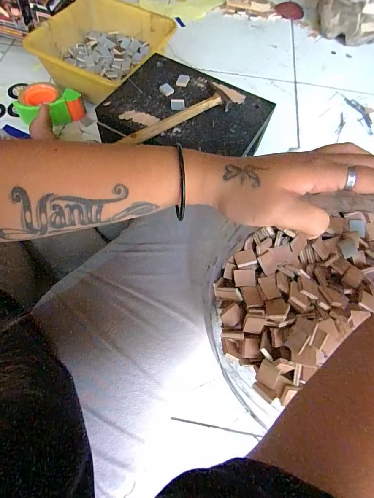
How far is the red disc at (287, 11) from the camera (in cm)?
96.2
